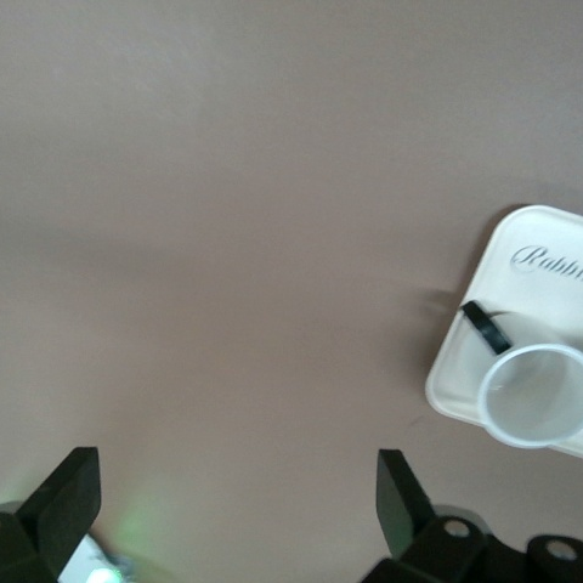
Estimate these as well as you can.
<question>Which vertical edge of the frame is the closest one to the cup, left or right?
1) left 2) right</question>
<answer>2</answer>
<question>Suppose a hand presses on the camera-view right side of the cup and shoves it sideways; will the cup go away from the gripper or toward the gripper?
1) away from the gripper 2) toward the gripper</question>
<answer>2</answer>
